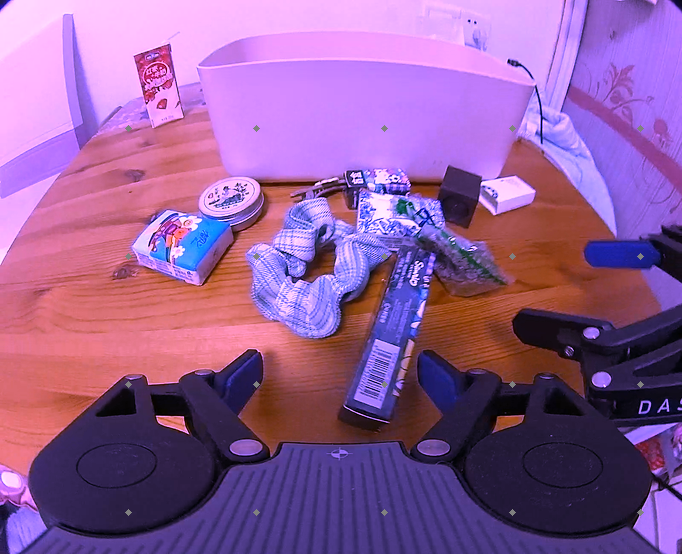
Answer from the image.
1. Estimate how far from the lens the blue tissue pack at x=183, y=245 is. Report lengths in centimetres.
20.0 centimetres
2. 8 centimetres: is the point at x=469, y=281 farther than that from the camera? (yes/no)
yes
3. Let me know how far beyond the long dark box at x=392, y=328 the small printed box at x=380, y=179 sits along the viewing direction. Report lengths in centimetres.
8.6 centimetres
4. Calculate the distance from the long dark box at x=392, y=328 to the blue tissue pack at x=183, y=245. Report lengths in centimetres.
14.9 centimetres
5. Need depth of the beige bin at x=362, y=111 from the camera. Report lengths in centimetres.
21.2 centimetres
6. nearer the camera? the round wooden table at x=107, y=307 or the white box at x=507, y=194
the round wooden table
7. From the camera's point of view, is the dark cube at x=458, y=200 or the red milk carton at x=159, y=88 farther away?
the red milk carton
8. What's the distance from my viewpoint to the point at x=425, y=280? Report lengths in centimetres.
18.5 centimetres
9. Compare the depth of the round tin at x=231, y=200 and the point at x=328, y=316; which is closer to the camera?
the point at x=328, y=316
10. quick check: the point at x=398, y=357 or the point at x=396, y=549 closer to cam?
the point at x=396, y=549
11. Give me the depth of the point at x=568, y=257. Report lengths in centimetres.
23.4 centimetres
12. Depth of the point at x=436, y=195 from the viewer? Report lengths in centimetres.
27.6 centimetres
